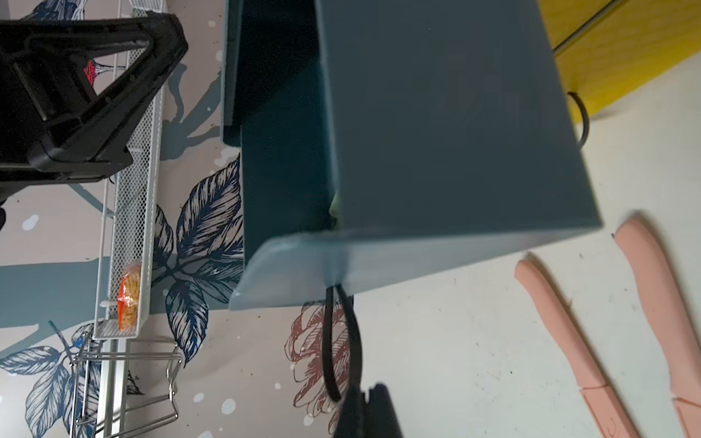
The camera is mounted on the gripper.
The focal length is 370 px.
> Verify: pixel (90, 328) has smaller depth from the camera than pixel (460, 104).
no
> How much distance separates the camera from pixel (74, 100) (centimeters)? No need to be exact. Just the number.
17
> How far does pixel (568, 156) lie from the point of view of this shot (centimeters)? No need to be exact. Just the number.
7
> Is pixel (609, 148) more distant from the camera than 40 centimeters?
no
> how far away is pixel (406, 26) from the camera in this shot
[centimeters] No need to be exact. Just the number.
6
